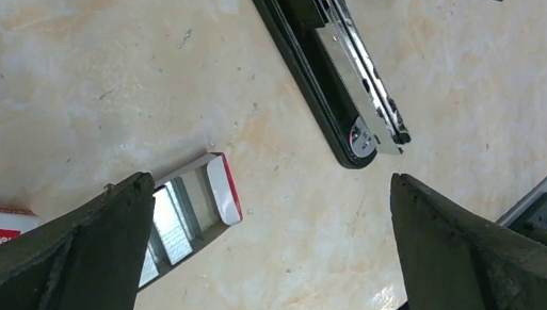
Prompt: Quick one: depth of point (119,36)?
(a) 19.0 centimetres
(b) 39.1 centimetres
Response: (a)

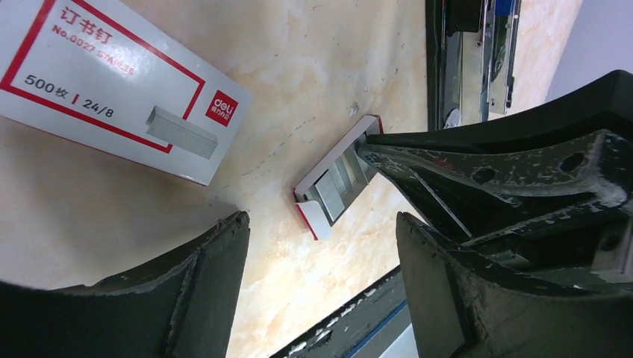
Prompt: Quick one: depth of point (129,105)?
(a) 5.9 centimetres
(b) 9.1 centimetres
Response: (b)

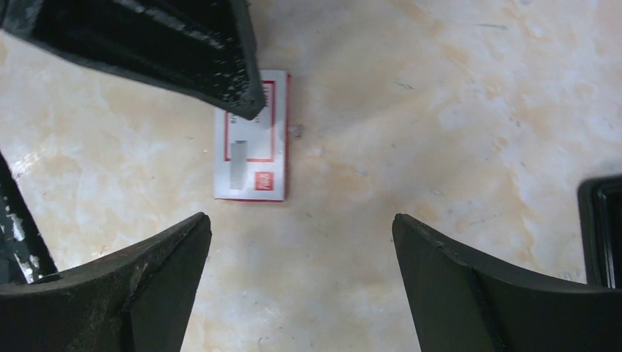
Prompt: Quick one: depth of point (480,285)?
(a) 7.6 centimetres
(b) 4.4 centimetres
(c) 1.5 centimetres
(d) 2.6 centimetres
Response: (a)

